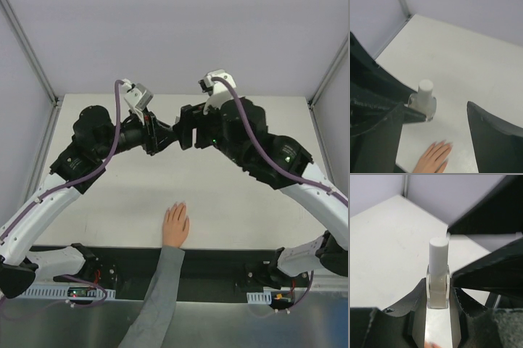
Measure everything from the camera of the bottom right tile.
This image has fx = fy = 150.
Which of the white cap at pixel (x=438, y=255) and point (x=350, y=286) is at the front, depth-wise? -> white cap at pixel (x=438, y=255)
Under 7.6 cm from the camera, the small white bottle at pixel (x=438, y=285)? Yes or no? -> No.
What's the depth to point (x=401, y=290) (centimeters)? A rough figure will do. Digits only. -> 54
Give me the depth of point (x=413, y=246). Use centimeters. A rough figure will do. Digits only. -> 67
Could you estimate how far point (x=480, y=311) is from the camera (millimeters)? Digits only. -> 71
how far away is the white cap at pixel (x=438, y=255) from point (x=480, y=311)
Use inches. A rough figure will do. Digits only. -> 2
